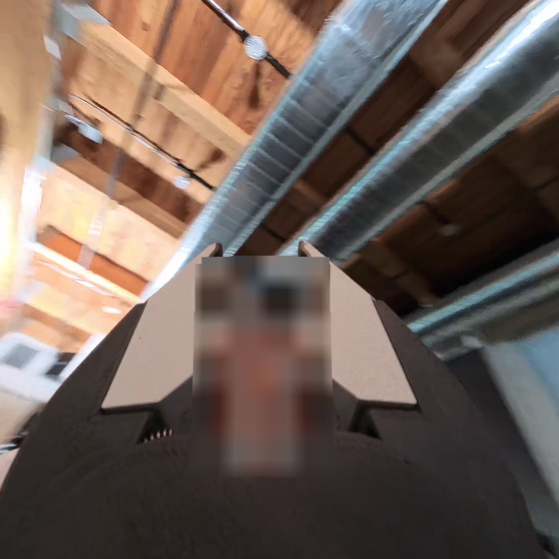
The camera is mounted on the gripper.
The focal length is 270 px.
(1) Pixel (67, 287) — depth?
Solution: In this image, the depth of pixel (67, 287) is roughly 143.4in.
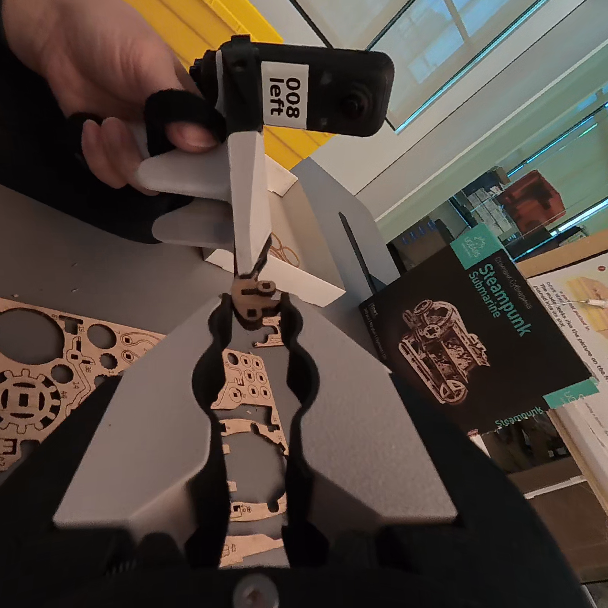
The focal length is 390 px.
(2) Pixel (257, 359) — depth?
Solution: In this image, the depth of pixel (257, 359) is roughly 11.4in.
